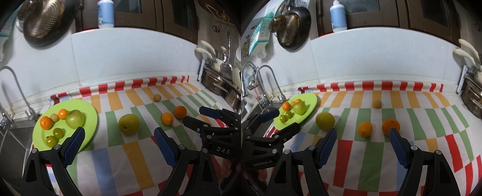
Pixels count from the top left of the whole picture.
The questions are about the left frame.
<question>Range to the yellow-green pear at (128, 124)? [mm]</question>
<answer>~189 mm</answer>
<question>Which lies at a shorter distance from the camera: the green apple at (75, 119) or the small tan fruit at (157, 97)?</question>
<answer>the green apple</answer>
<question>is the yellow-green pear at (128, 124) over 100 mm wide</question>
<answer>no</answer>
<question>How far is the green apple at (75, 119) from the small tan fruit at (157, 97)? [mm]</question>
<answer>~263 mm</answer>
